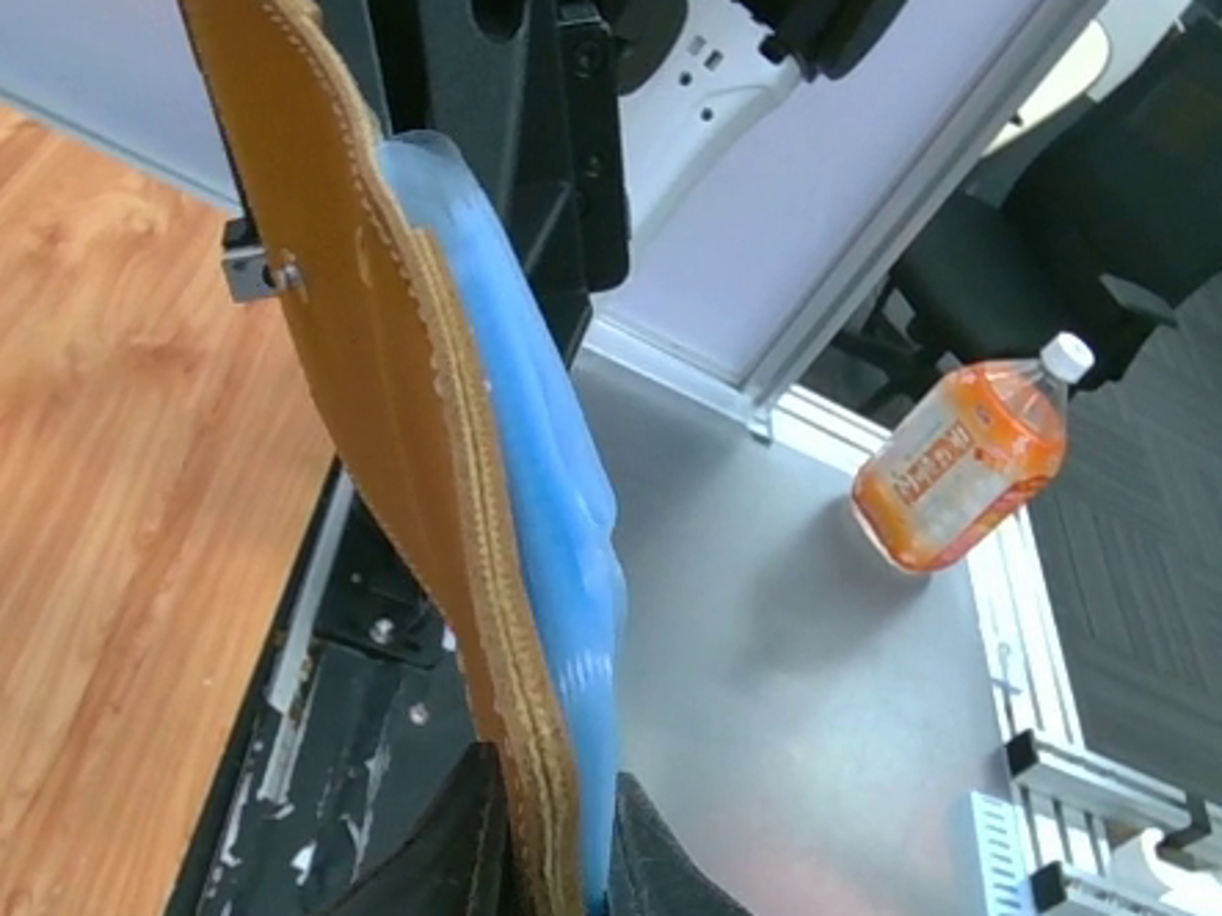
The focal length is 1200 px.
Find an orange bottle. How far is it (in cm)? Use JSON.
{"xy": [972, 456], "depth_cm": 84.2}
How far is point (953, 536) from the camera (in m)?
0.889
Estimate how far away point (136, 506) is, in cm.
62.9
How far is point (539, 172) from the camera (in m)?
0.203
